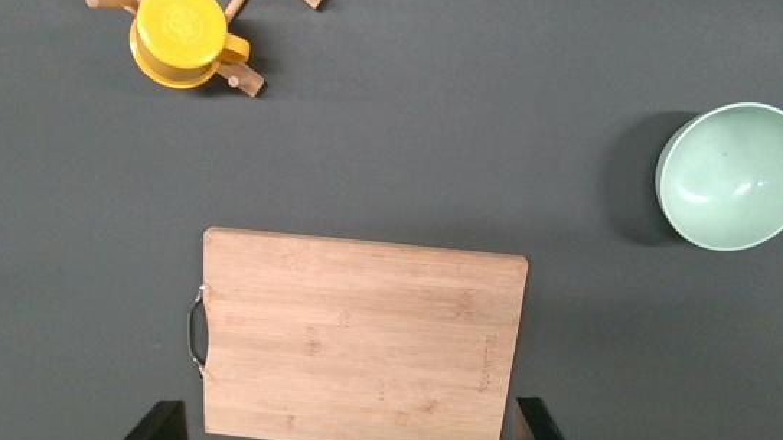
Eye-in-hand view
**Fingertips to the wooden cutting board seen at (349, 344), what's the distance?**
Approximately 437 mm

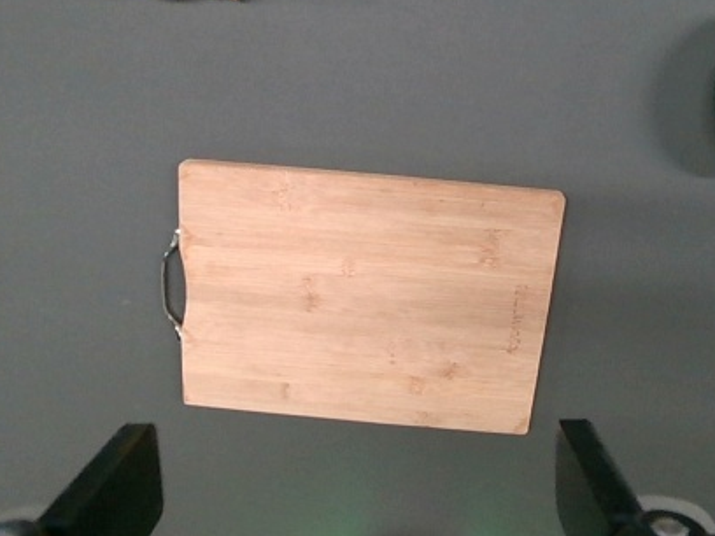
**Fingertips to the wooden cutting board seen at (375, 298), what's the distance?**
Approximately 447 mm

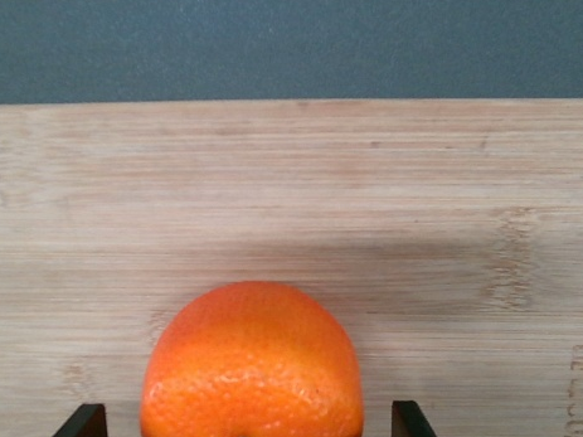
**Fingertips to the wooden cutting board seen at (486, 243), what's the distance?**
Approximately 103 mm

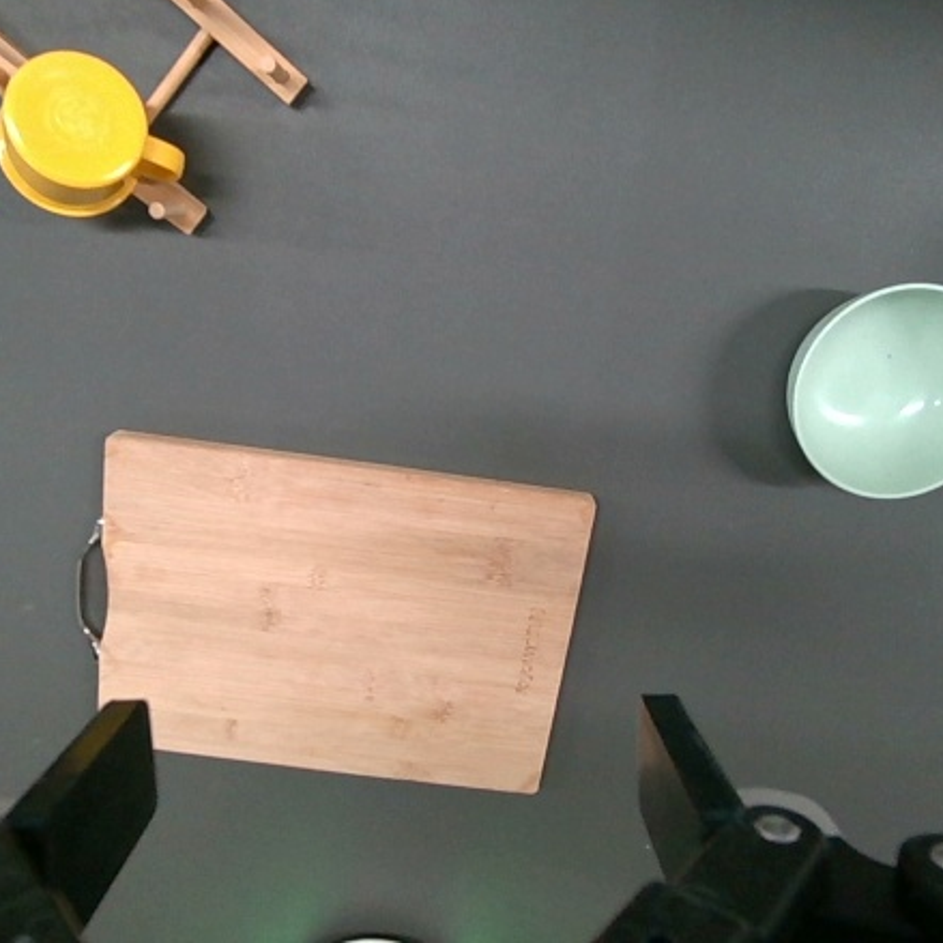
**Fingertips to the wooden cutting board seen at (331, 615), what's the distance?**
Approximately 434 mm

